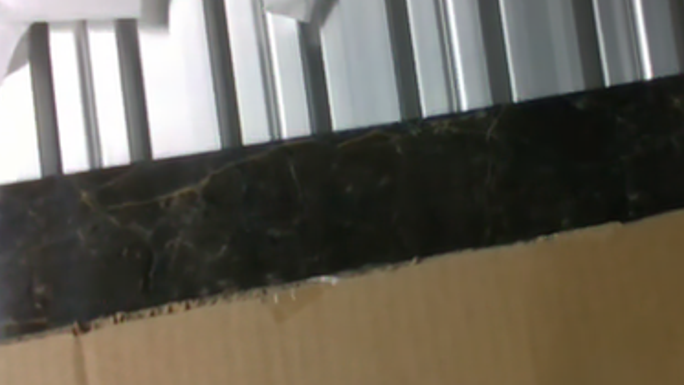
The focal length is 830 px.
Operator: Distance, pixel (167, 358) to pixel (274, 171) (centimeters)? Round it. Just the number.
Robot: 9
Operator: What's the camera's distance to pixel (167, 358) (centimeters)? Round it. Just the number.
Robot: 35
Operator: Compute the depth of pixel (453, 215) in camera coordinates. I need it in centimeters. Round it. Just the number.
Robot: 35
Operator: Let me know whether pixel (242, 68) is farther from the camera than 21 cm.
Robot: yes
